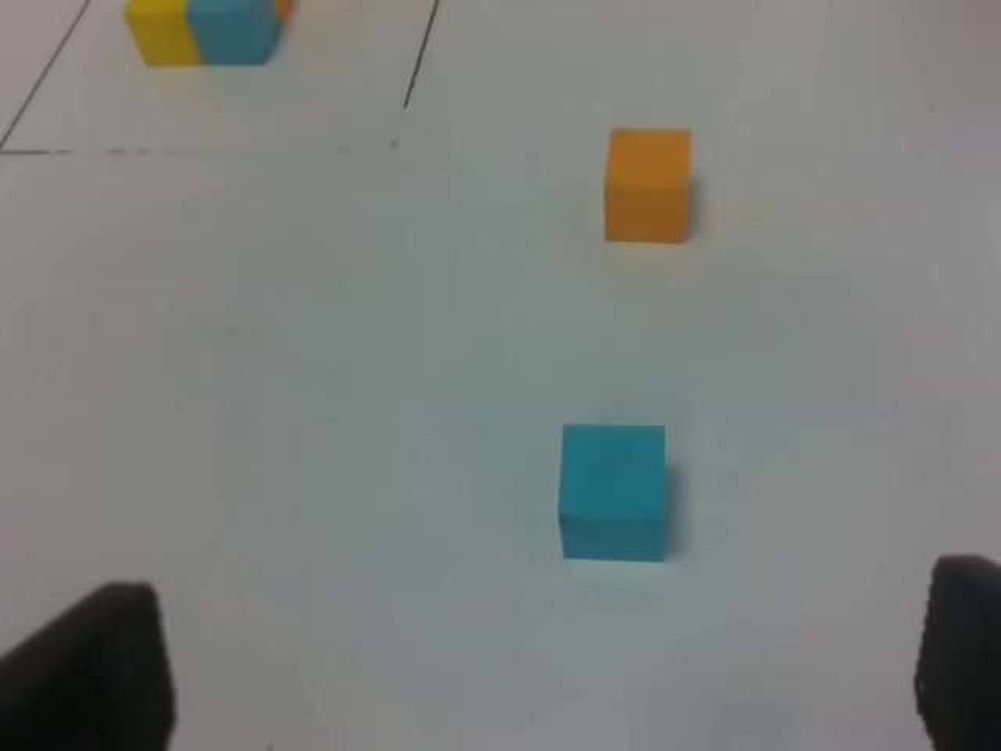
need width of the orange cube at pixel [648, 185]
[cm]
Answer:
~4.1 cm
Roughly how far is the orange cube at pixel [648, 185] from the blue cube at pixel [613, 492] in the actual scene (cm)?
Answer:
~17.1 cm
